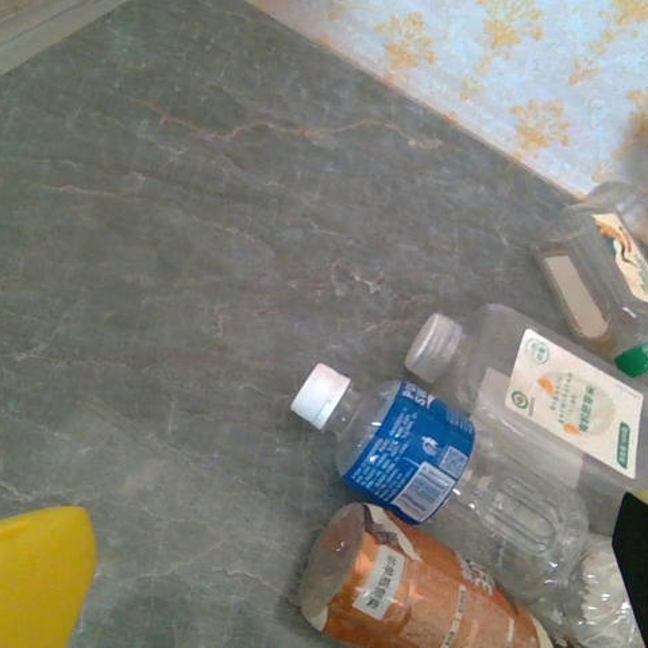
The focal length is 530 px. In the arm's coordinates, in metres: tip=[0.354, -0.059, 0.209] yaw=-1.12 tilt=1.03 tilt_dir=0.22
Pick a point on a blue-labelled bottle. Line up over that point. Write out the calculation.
Blue-labelled bottle: pixel (413, 452)
Where the gripper would land: (213, 595)
Error right in the picture ≈ 0.079 m
Error up in the picture ≈ 0.060 m
Picture right, in the arm's axes = (cos(yaw), sin(yaw)) = (cos(-1.12), sin(-1.12)) = (0.436, -0.900)
Picture up, in the arm's axes = (-sin(yaw), cos(yaw)) = (0.900, 0.436)
Move = error right × picture right + error up × picture up = 0.079 × (0.436, -0.900) + 0.060 × (0.900, 0.436) = (0.088, -0.045) m
Goal = tip + move = (0.354, -0.059) + (0.088, -0.045) = (0.442, -0.104) m
Length of the move = √(0.088² + (-0.045)²) = 0.099 m
Lined up before moving (within 0.02 m)? 0.099 ≥ 0.02, so no
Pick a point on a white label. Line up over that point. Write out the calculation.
White label: pixel (558, 390)
Where the gripper would land: (213, 595)
Error right in the picture ≈ 0.181 m
Error up in the picture ≈ 0.109 m
Picture right, in the arm's axes = (cos(yaw), sin(yaw)) = (cos(-1.12), sin(-1.12)) = (0.436, -0.900)
Picture up, in the arm's axes = (-sin(yaw), cos(yaw)) = (0.900, 0.436)
Move = error right × picture right + error up × picture up = 0.181 × (0.436, -0.900) + 0.109 × (0.900, 0.436) = (0.177, -0.115) m
Goal = tip + move = (0.354, -0.059) + (0.177, -0.115) = (0.531, -0.174) m
Length of the move = √(0.177² + (-0.115)²) = 0.211 m
Lined up before moving (within 0.02 m)? 0.211 ≥ 0.02, so no
